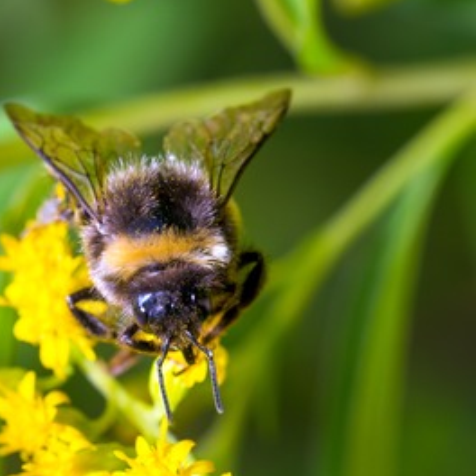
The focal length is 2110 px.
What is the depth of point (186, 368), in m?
0.073
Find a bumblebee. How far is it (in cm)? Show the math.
Position in the image: (161, 224)
Edges: (136, 137), (219, 411)
Apparent span = √((219 − 136)² + (411 − 137)²) = 286 px
Actual span ≈ 1.0 cm
Depth = focal length × actual span / apparent span = 2110 × 1.0 / 286 = 7.4 cm
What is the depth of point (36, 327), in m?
0.074
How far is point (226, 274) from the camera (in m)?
0.073
